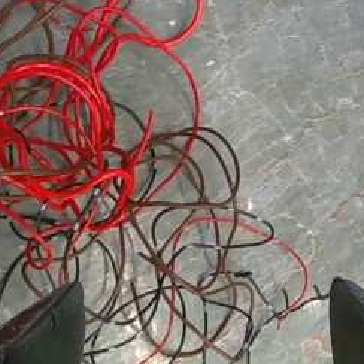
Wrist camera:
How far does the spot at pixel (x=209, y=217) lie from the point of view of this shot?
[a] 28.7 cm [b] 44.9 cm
a
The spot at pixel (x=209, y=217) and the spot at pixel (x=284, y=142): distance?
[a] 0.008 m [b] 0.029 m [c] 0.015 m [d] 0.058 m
d
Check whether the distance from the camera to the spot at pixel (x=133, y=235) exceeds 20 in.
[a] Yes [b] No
b
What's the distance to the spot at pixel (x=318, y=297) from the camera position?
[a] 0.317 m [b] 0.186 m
a
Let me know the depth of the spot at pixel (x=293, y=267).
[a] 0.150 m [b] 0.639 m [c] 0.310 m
c
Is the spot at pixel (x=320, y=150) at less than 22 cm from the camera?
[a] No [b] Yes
a
